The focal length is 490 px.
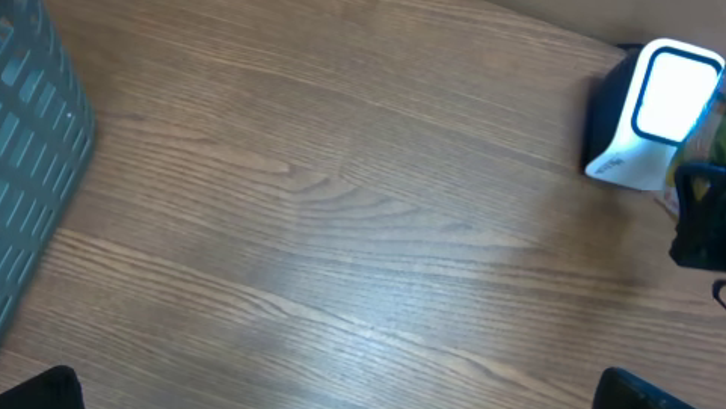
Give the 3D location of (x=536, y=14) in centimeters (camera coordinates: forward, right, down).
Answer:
(56.5, 19.2, -21.1)

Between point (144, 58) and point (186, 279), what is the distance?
22.3 centimetres

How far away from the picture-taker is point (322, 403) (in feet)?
1.385

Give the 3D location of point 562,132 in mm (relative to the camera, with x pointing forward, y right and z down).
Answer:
(535, 209, -76)

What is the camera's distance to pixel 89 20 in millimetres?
470

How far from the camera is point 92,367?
0.395 metres

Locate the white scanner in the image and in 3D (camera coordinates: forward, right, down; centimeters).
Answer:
(654, 107), at (47.4, 26.9, -8.9)

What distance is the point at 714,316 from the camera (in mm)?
514

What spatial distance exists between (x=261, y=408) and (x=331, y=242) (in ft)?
0.522

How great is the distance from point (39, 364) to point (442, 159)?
0.411 m

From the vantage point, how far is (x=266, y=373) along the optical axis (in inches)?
16.51

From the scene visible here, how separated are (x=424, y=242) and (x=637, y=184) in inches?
9.17

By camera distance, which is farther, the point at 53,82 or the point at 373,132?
the point at 373,132

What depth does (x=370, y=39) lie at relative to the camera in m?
0.521

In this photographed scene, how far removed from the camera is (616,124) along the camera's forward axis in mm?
479

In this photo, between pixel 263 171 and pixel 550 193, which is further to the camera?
pixel 550 193

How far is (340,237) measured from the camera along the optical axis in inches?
18.20

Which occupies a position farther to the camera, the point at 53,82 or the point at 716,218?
the point at 716,218
